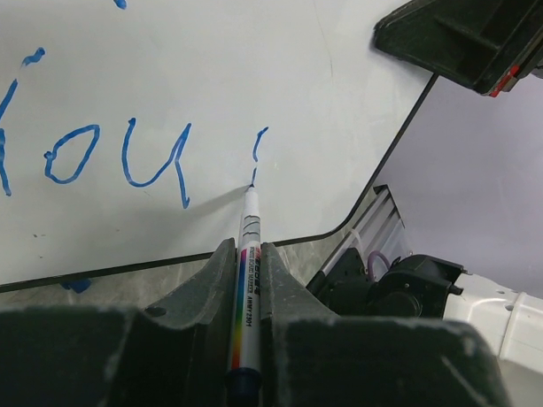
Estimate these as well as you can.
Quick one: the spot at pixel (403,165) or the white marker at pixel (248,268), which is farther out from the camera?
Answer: the spot at pixel (403,165)
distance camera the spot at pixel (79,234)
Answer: ~16.8 cm
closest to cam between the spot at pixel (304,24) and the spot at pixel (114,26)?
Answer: the spot at pixel (114,26)
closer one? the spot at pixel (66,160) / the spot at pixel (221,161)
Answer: the spot at pixel (66,160)
